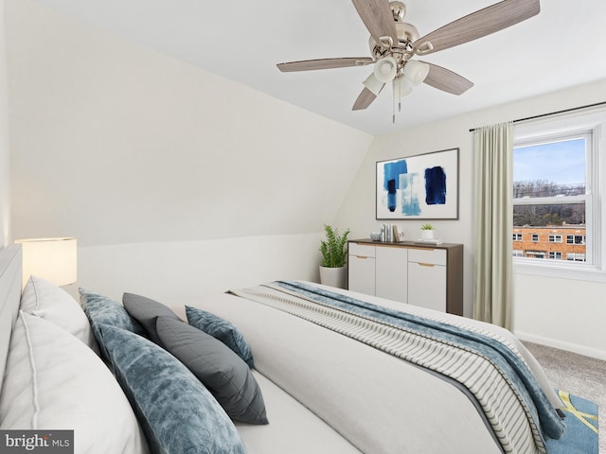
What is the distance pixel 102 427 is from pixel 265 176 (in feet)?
10.8

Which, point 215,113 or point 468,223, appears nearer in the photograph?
point 215,113

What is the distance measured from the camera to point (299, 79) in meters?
2.68

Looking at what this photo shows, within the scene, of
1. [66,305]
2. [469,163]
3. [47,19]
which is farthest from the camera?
[469,163]

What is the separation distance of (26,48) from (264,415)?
2410 millimetres

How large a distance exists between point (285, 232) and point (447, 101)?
2.63 meters

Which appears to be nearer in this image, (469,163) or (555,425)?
(555,425)

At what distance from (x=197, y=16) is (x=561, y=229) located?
3.77m

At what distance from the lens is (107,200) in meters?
2.75

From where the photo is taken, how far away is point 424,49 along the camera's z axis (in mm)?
1629

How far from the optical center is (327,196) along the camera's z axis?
4660mm

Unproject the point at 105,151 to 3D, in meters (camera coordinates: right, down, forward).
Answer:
(-1.58, -0.60, 2.47)

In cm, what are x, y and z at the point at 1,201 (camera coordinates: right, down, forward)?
(-148, -12, 151)

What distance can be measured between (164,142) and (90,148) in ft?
1.80

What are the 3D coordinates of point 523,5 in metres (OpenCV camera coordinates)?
(0.91, -0.92, 1.28)

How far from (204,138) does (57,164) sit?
1.15 metres

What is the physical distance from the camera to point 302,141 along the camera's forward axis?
3.69 meters

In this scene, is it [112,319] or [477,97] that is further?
[477,97]

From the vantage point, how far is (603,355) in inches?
111

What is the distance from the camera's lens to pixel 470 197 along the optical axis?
3582mm

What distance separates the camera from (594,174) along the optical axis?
2.93m

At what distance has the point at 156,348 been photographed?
94 centimetres

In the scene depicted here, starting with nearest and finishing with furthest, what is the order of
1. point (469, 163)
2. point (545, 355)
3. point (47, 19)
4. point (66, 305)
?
point (66, 305), point (47, 19), point (545, 355), point (469, 163)
